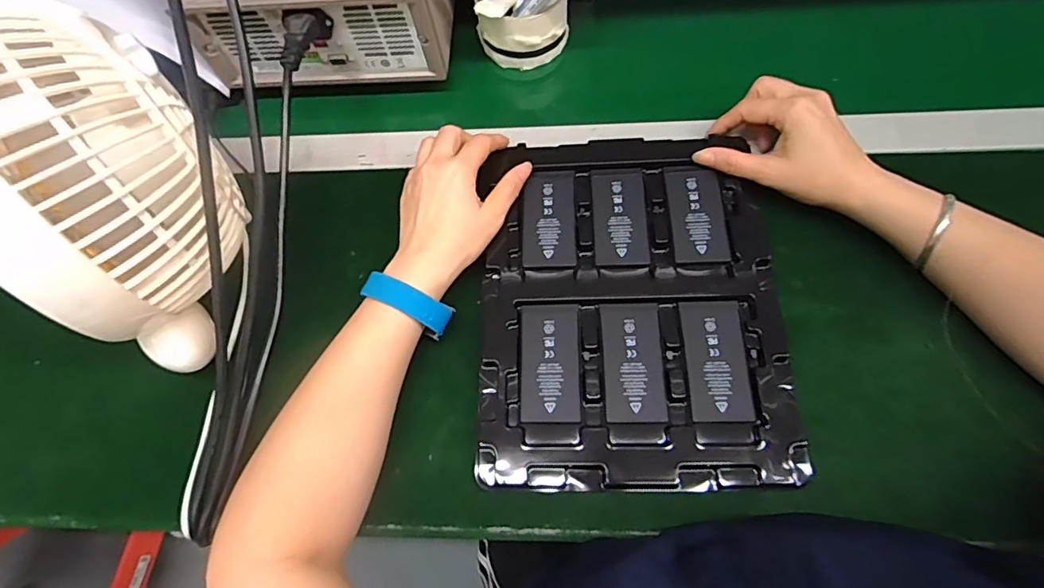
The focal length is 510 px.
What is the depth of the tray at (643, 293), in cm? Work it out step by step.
Edges: (643, 139), (643, 490)
True span ~ 26.6 cm
Span in the image = 490 - 139 = 351 px
Distance = focal length * true span / span in the image = 510 * 26.6 / 351 = 38.6 cm
